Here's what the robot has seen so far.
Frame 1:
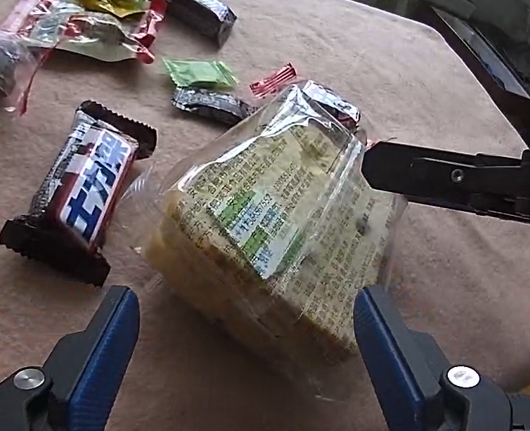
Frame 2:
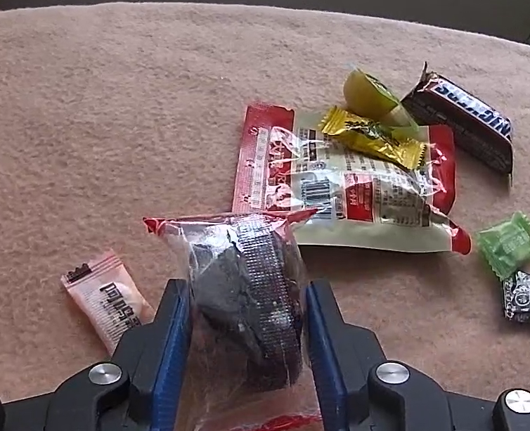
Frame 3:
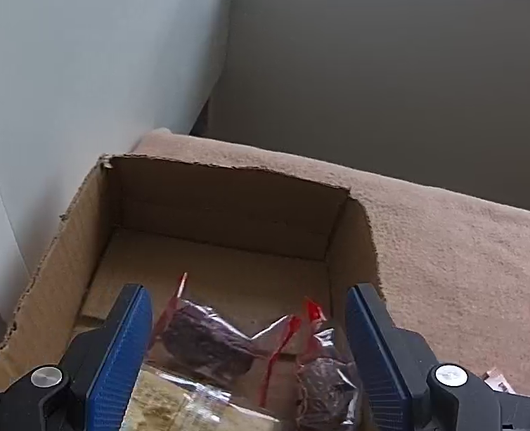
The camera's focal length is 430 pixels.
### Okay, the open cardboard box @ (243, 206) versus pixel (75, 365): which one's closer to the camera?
It's pixel (75, 365).

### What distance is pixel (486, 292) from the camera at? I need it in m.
0.302 meters or so.

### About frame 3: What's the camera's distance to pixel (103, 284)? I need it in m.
Approximately 0.250 meters.

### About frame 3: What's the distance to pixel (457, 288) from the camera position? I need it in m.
It's roughly 0.299 meters from the lens.

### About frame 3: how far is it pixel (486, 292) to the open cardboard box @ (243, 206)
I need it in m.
Around 0.199 meters, point to point.

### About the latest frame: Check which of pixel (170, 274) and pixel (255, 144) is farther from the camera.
Pixel (255, 144) lies farther out.

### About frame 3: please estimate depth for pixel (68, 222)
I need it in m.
0.210 meters from the camera.

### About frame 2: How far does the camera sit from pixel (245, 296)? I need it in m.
It's roughly 0.108 meters from the lens.

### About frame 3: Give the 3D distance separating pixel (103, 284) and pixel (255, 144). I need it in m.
Estimated: 0.655 meters.

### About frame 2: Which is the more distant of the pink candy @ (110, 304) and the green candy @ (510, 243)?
The green candy, I'd say.

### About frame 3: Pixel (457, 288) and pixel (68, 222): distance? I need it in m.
Just about 0.267 meters.

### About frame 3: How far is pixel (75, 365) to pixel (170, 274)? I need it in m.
Roughly 0.189 meters in a straight line.

